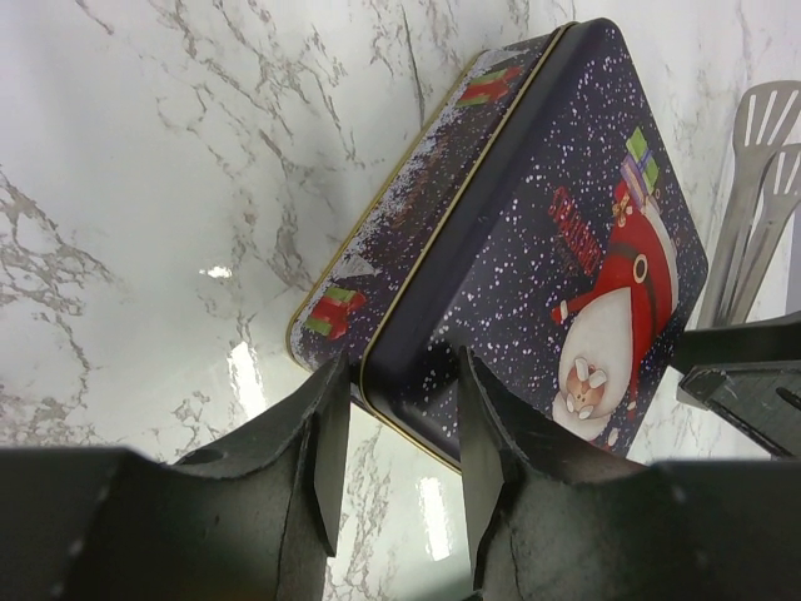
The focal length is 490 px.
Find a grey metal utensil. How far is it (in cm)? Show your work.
Pixel: (769, 109)
Opposite edges: (706, 288), (778, 82)
Apparent size = sqrt((778 - 706)**2 + (288 - 82)**2) = 218 px
Actual size ~ 17.1 cm
Depth = focal length * actual size / apparent size = 490 * 17.1 / 218 = 38.4 cm
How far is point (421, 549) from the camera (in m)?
0.256
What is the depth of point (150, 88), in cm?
14.9
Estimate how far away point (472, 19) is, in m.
0.221
